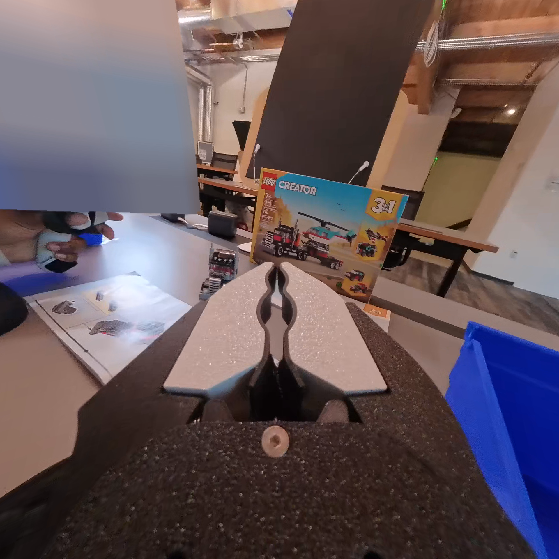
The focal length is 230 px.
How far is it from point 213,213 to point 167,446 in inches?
25.76

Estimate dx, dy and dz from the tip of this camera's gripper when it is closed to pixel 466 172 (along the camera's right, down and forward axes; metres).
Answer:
(3.915, -2.233, 4.754)

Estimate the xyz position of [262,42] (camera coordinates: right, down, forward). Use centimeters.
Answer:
(-32.1, -438.6, 434.8)

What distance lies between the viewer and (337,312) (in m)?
0.091

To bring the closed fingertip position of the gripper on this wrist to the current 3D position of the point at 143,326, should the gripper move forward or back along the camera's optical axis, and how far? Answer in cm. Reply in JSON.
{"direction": "forward", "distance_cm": 12.0}

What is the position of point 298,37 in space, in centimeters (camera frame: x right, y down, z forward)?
(4.1, -53.3, 51.6)

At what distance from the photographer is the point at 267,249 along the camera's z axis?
0.488 m

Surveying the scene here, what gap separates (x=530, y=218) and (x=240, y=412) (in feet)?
15.924

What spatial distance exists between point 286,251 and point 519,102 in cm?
657.2

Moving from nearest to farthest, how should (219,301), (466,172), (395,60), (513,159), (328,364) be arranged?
(328,364) < (219,301) < (395,60) < (513,159) < (466,172)

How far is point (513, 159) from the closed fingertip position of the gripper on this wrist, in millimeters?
5530

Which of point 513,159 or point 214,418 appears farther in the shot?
point 513,159

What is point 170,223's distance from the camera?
0.689 meters

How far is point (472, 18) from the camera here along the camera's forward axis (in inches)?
129.63

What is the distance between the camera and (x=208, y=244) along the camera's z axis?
579 millimetres

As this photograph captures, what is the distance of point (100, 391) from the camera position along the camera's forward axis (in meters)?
0.063

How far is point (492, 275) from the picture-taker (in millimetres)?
3714

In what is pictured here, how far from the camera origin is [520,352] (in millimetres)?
175

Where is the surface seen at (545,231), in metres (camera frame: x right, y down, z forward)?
(3.706, -0.671, 3.265)

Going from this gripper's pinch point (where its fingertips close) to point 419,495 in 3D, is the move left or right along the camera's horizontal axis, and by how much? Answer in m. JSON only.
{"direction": "right", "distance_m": 0.028}

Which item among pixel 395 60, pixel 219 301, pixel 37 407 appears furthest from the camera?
pixel 395 60

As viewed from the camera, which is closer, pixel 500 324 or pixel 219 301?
pixel 219 301

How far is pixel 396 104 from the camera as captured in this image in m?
0.438

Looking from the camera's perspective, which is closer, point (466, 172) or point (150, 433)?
point (150, 433)

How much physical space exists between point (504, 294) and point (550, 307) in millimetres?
456

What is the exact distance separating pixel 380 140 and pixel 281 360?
0.450 metres

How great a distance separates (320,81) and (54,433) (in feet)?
2.185
